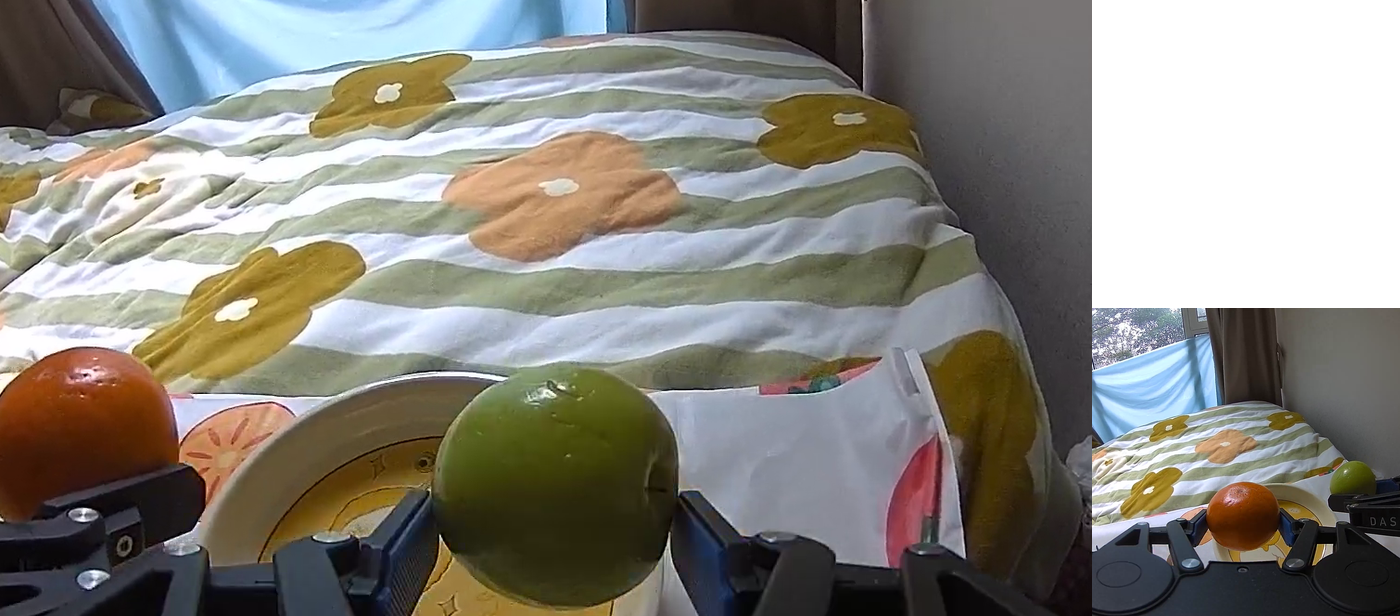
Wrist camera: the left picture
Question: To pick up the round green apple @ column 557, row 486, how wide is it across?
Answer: I'd put it at 4.6cm.

